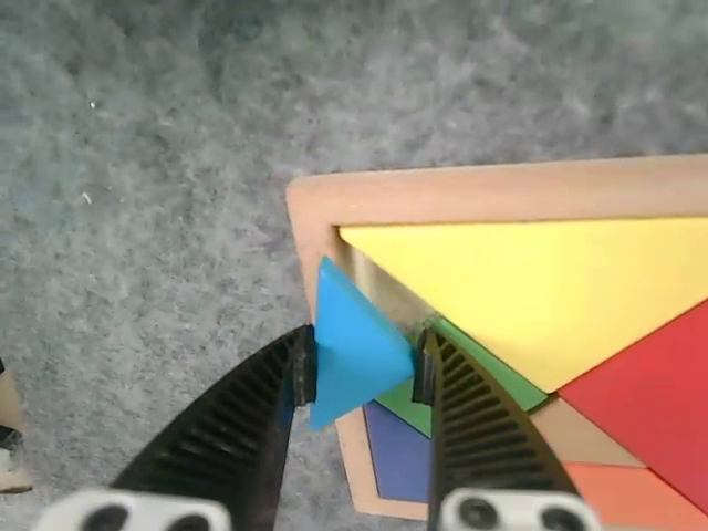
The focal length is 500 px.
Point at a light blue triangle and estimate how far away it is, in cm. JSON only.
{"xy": [365, 356], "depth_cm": 12.6}
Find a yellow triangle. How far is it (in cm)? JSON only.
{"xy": [554, 295], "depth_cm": 12.0}
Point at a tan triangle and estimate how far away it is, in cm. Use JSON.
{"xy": [573, 437], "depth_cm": 14.0}
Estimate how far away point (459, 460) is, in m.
0.086
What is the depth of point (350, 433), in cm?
15.9
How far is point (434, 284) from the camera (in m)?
0.126
